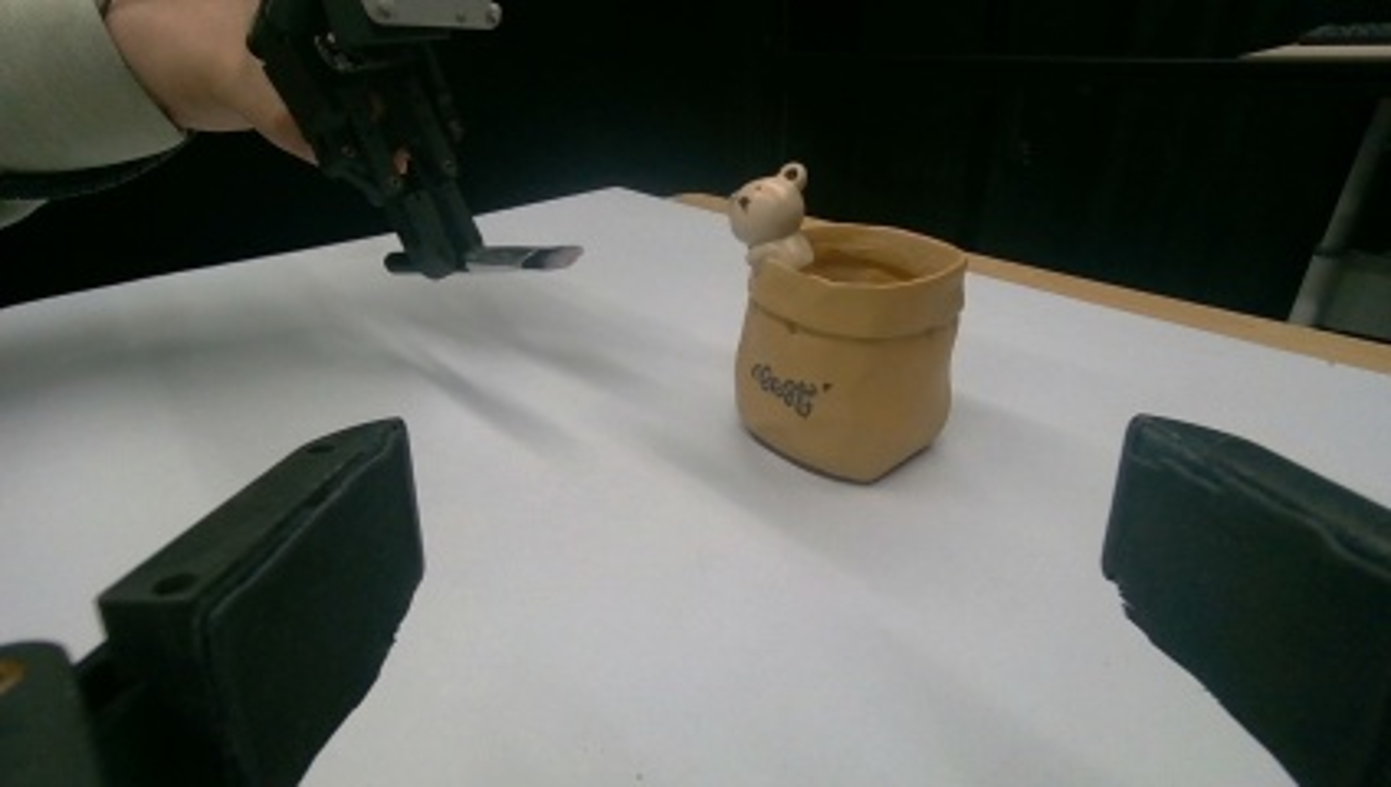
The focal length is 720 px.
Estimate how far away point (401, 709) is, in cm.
18.4
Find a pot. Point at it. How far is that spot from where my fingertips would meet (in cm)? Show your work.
Where the fingertips would meet: pixel (750, 434), depth ≈ 11.2 cm
Pot: pixel (844, 352), depth ≈ 24.1 cm
Ahead = object depth − fingertip depth = 24.1 − 11.2 = 12.9 cm
Right of the fingertips ≈ 4.2 cm
Down from the fingertips ≈ -2.0 cm
Total distance = √(ahead² + right² + down²) = √(12.9² + 4.2² + (-2.0)²) = 13.7 cm
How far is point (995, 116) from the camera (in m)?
1.432
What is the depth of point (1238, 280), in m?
1.709
